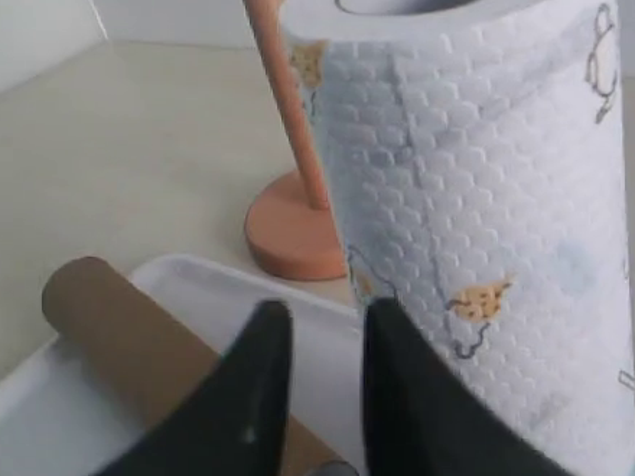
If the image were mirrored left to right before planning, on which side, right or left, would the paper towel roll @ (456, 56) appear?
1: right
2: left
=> 2
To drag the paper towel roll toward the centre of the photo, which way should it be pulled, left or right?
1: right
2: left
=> 2
